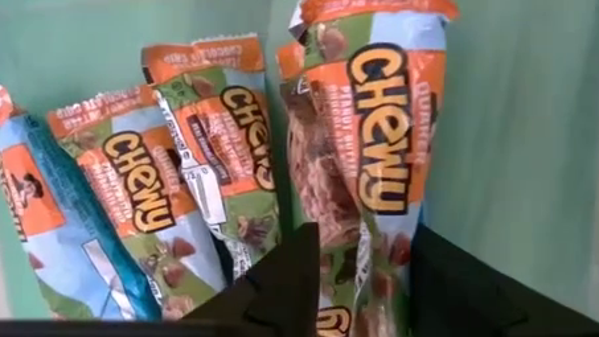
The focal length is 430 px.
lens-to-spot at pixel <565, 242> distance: 5 in
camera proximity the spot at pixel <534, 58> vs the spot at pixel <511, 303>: the spot at pixel <511, 303>
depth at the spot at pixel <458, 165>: 5 in
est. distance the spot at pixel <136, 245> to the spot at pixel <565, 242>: 5 in
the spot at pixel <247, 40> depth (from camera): 5 in
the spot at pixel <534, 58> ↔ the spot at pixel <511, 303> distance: 4 in
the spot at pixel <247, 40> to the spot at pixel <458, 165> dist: 3 in
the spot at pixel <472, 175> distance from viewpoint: 5 in
